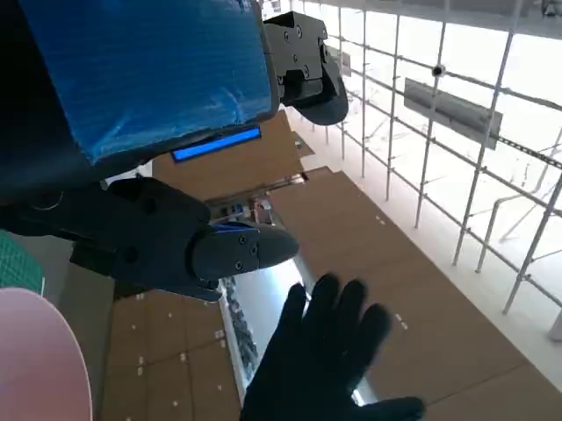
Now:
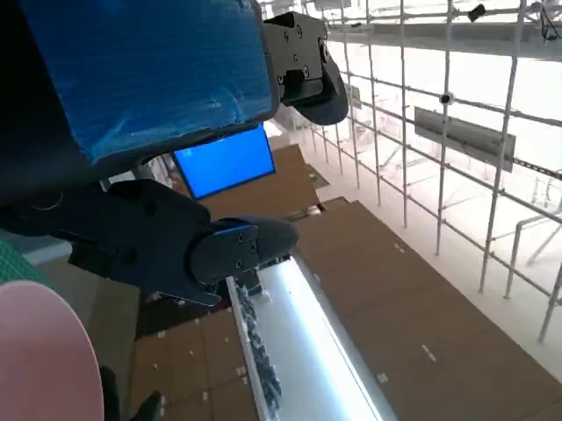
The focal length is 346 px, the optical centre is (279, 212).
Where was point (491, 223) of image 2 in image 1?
[470, 199]
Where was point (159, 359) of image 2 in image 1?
[137, 320]
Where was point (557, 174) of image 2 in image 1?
[538, 155]
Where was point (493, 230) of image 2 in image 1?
[471, 206]
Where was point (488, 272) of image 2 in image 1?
[463, 247]
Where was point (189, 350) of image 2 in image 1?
[167, 312]
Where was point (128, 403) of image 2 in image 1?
[105, 362]
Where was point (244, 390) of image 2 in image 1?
[221, 353]
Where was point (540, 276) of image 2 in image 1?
[511, 252]
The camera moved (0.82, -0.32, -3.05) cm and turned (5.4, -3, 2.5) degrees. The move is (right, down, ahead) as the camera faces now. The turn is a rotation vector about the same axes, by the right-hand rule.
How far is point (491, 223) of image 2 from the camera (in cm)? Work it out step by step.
Match in image 1: (470, 199)
Lens distortion: small
With the camera's turn undone = (470, 199) rotated by (-5.4, 3, -2.5) degrees = (494, 223)
Disparity in x = 494 − 491 = 3 px, too small to triangulate
Depth ≈ 304.4 cm
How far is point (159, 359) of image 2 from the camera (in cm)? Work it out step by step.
Match in image 1: (137, 320)
Lens distortion: small
With the camera's turn undone = (137, 320) rotated by (-5.4, 3, -2.5) degrees = (159, 360)
Disparity in y = 360 − 359 = 1 px, too small to triangulate
Depth ≈ 238.9 cm
